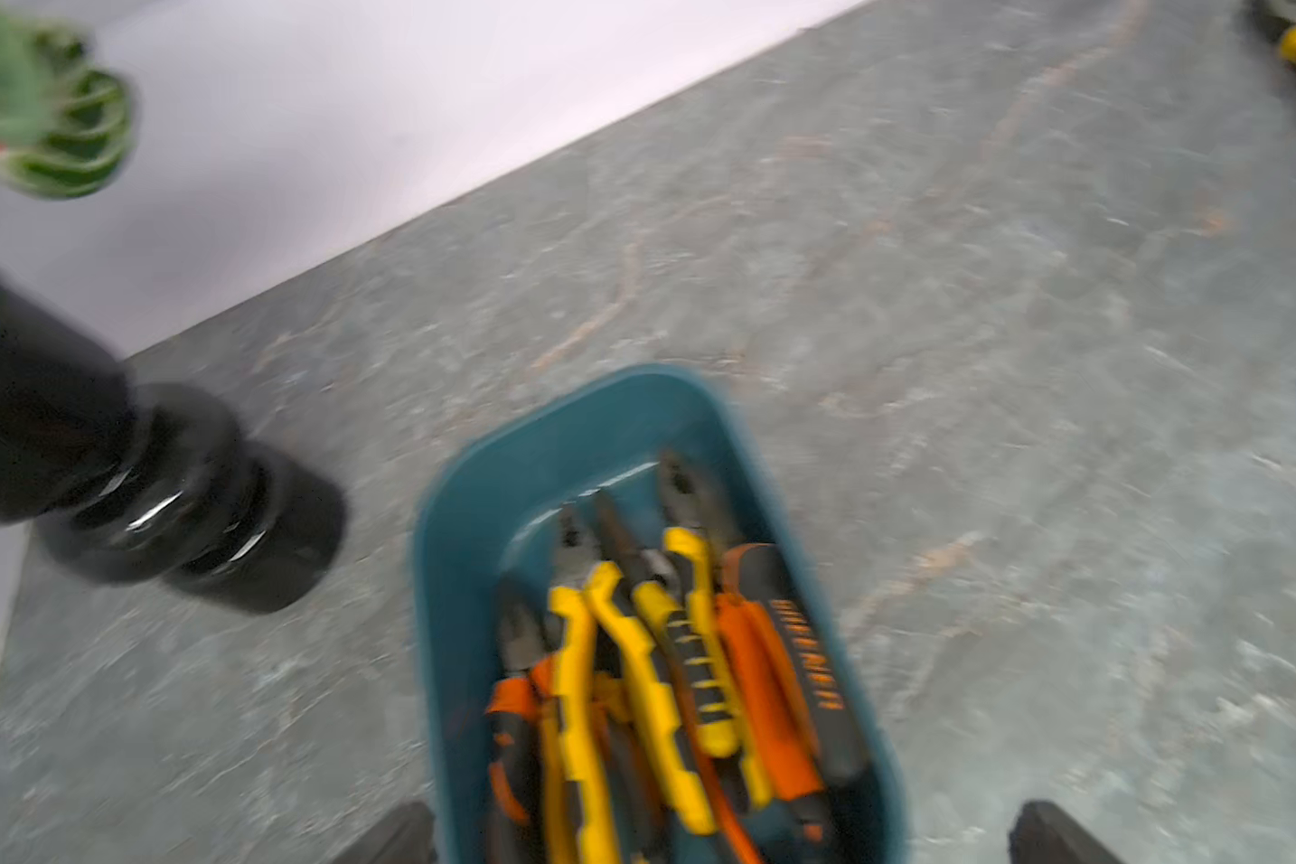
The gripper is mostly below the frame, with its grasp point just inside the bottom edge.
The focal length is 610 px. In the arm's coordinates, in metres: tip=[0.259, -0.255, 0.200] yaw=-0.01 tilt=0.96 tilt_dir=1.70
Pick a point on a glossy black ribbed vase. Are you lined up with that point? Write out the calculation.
Glossy black ribbed vase: at (117, 465)
Where the gripper would land, going straight down: (800, 832)
Gap right in the picture ~ -0.293 m
Gap up in the picture ~ 0.141 m
Picture right, in the arm's axes = (cos(yaw), sin(yaw)) = (cos(-0.01), sin(-0.01)) = (1.000, -0.010)
Picture up, in the arm's axes = (-sin(yaw), cos(yaw)) = (0.010, 1.000)
Move = gap right * picture right + gap up * picture up = -0.293 * (1.000, -0.010) + 0.141 * (0.010, 1.000) = (-0.292, 0.144) m
Goal = tip + move = (0.259, -0.255) + (-0.292, 0.144) = (-0.033, -0.111) m
Length of the move = sqrt((-0.292)**2 + 0.144**2) = 0.326 m
Lined up (within 0.02 m)? 0.326 >= 0.02, so no
